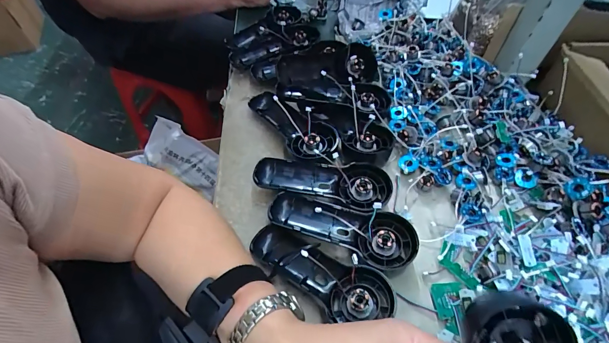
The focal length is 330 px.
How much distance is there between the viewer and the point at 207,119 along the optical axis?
115.0cm

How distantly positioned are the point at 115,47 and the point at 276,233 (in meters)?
0.723

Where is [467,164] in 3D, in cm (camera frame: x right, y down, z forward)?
(19.3, -0.8, 39.3)

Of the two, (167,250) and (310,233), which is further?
(310,233)

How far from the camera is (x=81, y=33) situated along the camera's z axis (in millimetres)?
807

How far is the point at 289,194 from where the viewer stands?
364 mm

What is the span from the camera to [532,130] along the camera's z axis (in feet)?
1.335

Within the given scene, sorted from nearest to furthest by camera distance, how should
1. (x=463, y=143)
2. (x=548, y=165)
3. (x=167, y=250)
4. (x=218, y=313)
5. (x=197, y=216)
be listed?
(x=218, y=313), (x=167, y=250), (x=197, y=216), (x=548, y=165), (x=463, y=143)

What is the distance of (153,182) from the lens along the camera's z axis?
0.319 m

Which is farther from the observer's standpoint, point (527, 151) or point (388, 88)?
point (388, 88)

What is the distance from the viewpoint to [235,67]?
50.1 centimetres

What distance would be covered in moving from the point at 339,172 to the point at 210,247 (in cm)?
16.2

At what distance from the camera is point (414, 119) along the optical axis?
440 millimetres

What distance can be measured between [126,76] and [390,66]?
0.928m

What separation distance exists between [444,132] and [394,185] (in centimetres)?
9.3

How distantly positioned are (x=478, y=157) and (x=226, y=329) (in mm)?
326

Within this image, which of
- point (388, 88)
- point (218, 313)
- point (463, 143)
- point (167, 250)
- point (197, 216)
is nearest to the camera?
point (218, 313)

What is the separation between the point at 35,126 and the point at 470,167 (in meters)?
0.410

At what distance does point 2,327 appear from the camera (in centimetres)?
17.3

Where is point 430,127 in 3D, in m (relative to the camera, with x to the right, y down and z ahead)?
(0.157, -0.054, 0.413)

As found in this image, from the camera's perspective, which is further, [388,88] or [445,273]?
[388,88]

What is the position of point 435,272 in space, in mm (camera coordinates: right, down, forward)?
(131, 101, 332)

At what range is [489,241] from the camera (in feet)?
1.117
